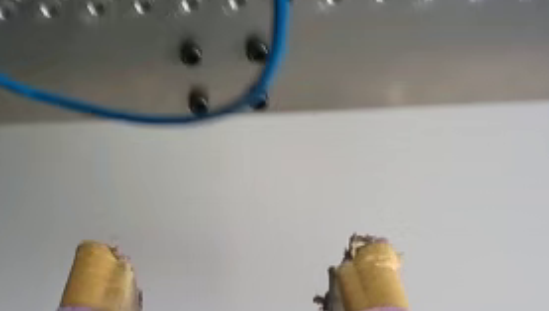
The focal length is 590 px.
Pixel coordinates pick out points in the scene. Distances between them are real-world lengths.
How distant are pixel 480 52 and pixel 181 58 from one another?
13.8cm

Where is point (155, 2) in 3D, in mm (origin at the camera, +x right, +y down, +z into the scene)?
(-51, -65, 253)

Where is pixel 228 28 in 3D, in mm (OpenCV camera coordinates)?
(-20, -56, 266)

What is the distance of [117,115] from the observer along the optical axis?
29.3cm

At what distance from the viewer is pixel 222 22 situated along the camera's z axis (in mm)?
263

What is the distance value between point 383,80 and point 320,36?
4.2cm

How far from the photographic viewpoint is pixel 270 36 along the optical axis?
0.271m

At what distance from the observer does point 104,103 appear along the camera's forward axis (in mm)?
293

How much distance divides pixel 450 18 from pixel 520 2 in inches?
1.12

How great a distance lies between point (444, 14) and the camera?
10.57 inches

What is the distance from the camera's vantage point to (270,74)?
0.279 meters

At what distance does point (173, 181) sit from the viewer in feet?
1.779

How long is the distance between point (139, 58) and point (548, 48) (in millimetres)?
187

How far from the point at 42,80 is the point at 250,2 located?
10.7cm

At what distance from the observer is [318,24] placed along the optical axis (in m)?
0.267

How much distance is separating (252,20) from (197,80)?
0.140 ft

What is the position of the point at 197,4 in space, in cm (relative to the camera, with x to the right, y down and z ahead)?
(-3.3, -6.4, 25.6)

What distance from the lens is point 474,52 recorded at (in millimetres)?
285
